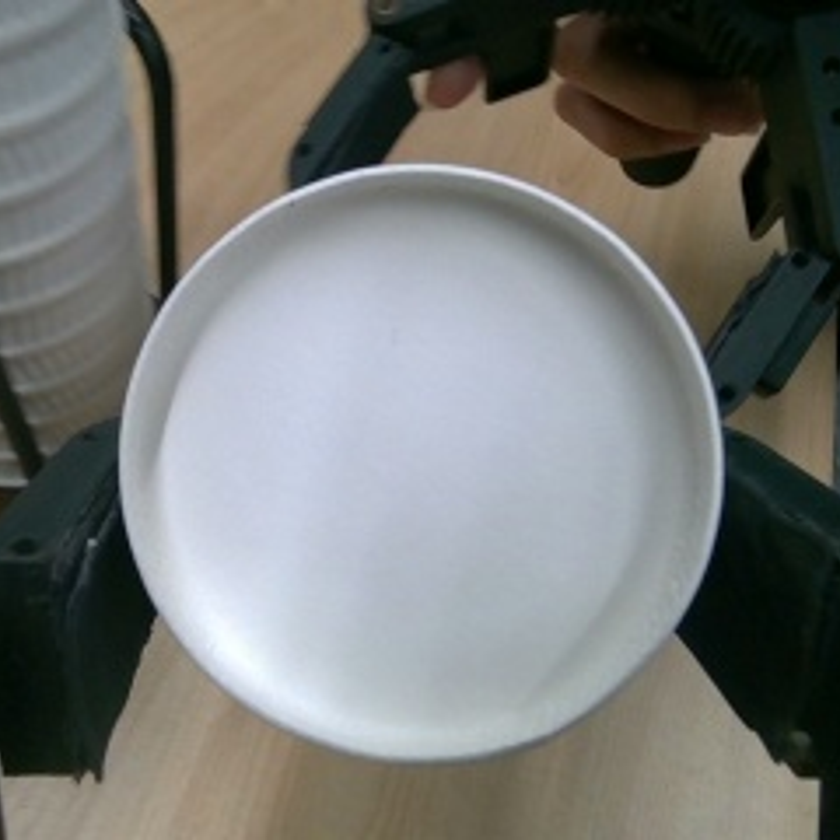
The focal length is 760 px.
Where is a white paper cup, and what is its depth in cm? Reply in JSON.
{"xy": [421, 484], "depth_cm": 7.6}
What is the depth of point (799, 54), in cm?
13.9
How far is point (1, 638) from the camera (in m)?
0.070
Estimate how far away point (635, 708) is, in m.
0.223
